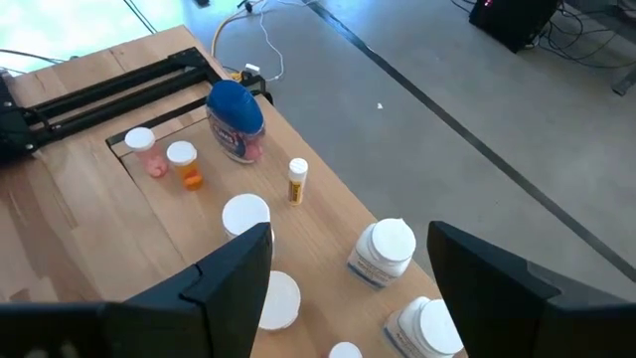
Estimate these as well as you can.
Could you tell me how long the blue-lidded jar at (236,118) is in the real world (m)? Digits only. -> 0.099
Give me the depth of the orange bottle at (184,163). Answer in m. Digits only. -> 0.320
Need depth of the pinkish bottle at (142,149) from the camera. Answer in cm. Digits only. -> 32.0
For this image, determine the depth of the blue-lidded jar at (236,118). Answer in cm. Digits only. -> 32.3
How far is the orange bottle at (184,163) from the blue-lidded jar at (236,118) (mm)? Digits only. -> 68
